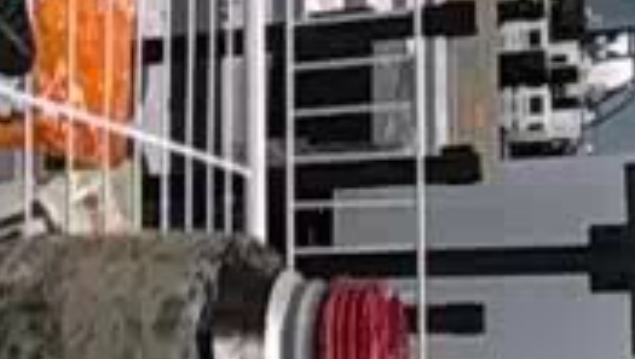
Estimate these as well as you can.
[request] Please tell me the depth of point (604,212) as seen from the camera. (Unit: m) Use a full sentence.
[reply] The distance between the lens and point (604,212) is 1.86 metres.
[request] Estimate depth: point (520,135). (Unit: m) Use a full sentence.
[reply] The camera is separated from point (520,135) by 8.70 metres.
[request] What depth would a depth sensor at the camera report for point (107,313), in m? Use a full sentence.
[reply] The camera's distance to point (107,313) comes out to 0.20 metres.
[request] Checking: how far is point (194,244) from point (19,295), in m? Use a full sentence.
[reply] The actual distance between point (194,244) and point (19,295) is close to 0.05 metres.
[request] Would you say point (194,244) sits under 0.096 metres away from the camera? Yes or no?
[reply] no
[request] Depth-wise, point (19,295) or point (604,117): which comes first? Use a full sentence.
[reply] Between point (19,295) and point (604,117), the lens is nearest to point (19,295).
